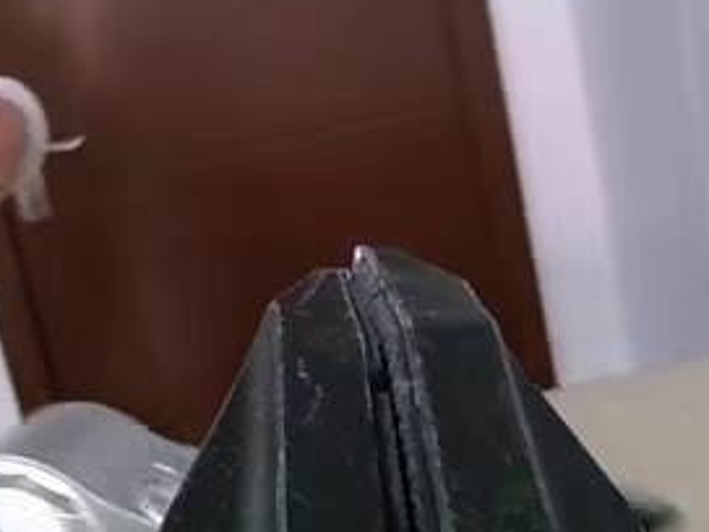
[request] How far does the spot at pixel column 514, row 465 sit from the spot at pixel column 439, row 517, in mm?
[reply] 7
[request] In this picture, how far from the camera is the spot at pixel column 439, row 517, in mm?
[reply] 65
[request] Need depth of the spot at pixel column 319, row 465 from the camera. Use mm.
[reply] 67
